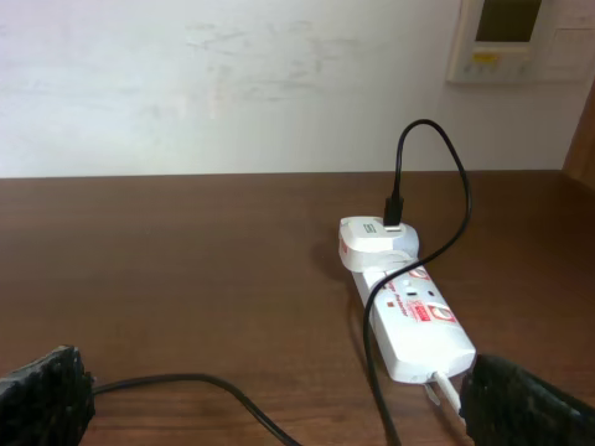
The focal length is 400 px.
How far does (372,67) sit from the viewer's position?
0.565 m

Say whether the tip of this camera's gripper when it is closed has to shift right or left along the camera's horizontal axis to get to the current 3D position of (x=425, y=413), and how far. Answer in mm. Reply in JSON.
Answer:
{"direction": "right", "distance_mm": 92}

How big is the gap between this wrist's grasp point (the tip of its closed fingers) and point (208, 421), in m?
0.201

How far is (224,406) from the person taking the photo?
272 millimetres

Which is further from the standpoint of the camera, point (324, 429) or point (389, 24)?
point (389, 24)

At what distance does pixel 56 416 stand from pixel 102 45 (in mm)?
539

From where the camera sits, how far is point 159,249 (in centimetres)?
43.2

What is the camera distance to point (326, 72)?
0.560 m

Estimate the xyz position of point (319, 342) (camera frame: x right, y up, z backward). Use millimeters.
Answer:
(17, -97, -329)

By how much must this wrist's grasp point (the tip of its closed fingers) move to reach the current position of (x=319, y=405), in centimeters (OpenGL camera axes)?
(1.9, -9.1, -18.3)

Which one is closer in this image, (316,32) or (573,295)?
(573,295)

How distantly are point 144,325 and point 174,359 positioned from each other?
0.049 metres

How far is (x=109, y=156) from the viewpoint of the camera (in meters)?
0.577

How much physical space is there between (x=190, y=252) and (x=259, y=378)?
18.2 cm

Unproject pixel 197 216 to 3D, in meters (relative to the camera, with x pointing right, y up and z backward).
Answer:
(-0.125, 0.009, -0.499)

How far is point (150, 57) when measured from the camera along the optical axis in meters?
0.518

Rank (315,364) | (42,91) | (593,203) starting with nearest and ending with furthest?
(315,364), (42,91), (593,203)

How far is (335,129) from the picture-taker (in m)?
0.603

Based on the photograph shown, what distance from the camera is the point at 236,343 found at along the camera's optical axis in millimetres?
323

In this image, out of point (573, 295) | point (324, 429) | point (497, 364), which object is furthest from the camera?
point (573, 295)

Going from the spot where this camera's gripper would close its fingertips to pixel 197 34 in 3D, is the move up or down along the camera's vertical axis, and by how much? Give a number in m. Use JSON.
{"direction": "up", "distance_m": 0.279}

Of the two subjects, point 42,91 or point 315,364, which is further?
point 42,91

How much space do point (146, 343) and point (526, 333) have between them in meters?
0.317

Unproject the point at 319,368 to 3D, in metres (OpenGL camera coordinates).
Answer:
(0.016, -0.110, -0.305)

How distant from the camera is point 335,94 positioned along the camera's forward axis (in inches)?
22.72

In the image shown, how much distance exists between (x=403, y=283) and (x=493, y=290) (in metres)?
0.107

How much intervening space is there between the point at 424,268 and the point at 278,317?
17.1cm
